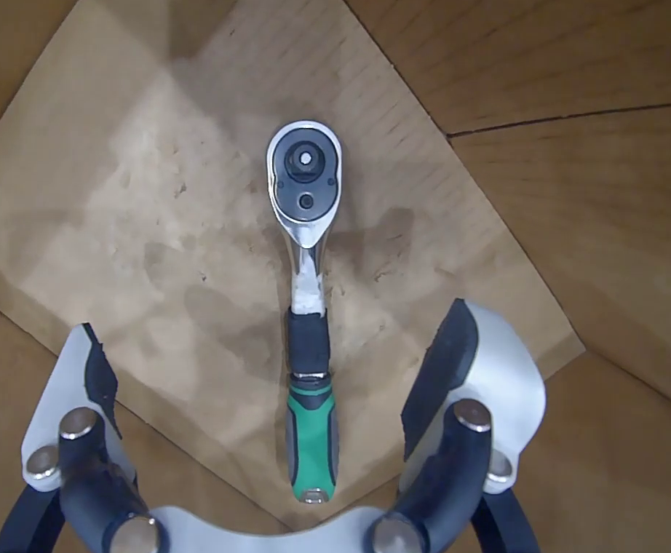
Estimate, in the real 3D scene, the distance from the ratchet wrench @ column 303, row 313 to pixel column 128, row 170. -> 10.8 centimeters.
Is pixel column 362, row 164 less than 40 centimeters out from the lens? Answer yes or no. -> Yes.
Check which of the ratchet wrench @ column 303, row 313 and pixel column 529, row 35 is farther from the camera. -> The ratchet wrench @ column 303, row 313.
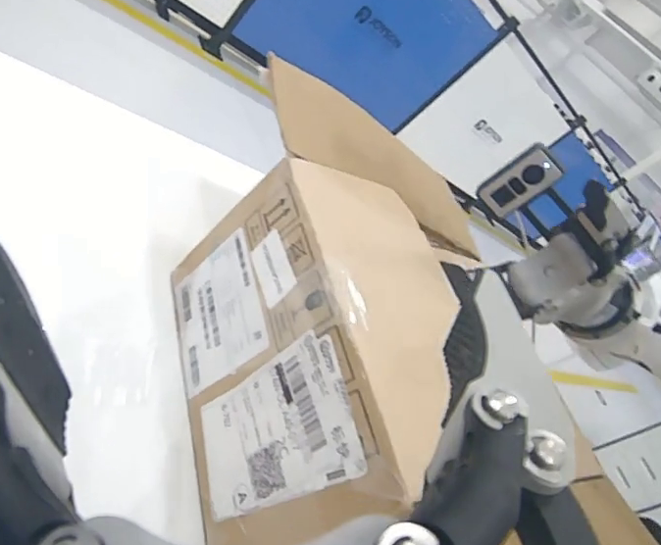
Estimate, in the real 3D scene, the distance from pixel column 259, row 94 to the labelled box @ column 289, row 361. -> 248.2 centimeters.
Is the labelled box @ column 289, row 361 less than 50 centimeters out from the lens? Answer yes or no. -> Yes.
Check which of pixel column 91, row 28 and pixel column 441, row 122 is farther from the camera. -> Pixel column 441, row 122.
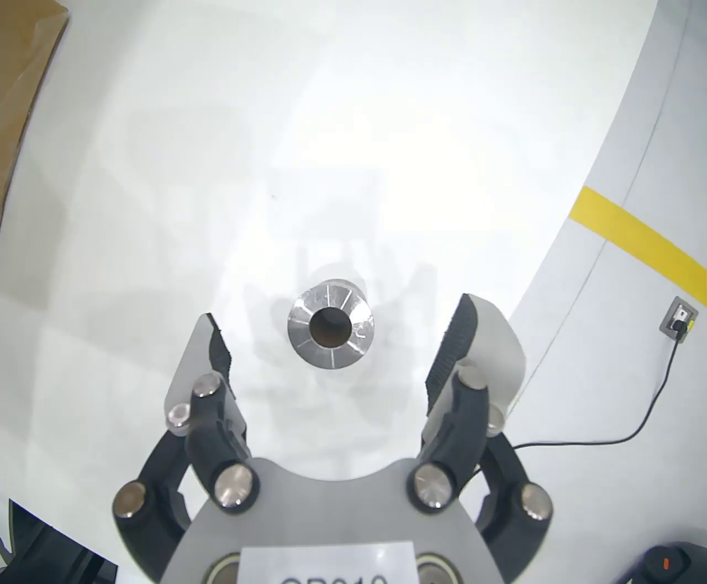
Estimate, in the real 3D scene, the distance from the small silver socket @ column 330, row 331 to pixel column 343, row 315. -> 0.9 centimeters.
Is pixel column 485, row 260 less than 7.1 centimeters out from the lens? Answer yes or no. -> No.
Check which of pixel column 229, row 21 and the small silver socket @ column 330, row 331 is farther from the camera. -> Pixel column 229, row 21.
